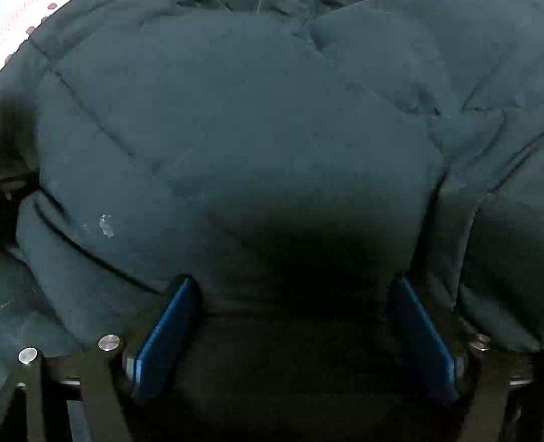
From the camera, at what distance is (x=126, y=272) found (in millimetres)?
108

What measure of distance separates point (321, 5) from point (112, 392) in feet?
0.929

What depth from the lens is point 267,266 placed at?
0.106 metres

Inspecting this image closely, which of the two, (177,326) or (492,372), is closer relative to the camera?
(492,372)

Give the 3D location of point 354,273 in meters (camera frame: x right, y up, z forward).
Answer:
(0.028, -0.018, 0.104)

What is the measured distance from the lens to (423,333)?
7.4cm

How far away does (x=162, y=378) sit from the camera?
7.3cm

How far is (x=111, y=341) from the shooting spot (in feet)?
0.231

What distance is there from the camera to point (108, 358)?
0.209 ft

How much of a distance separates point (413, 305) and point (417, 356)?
0.051ft

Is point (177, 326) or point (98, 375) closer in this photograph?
point (98, 375)

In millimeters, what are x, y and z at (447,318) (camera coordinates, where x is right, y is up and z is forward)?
(47, -28, 73)

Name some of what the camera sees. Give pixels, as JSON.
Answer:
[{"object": "cuff", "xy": [521, 261]}]

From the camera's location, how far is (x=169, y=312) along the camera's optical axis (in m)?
0.085

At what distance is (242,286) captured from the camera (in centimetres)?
10.7

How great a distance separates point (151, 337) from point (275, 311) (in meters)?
0.046
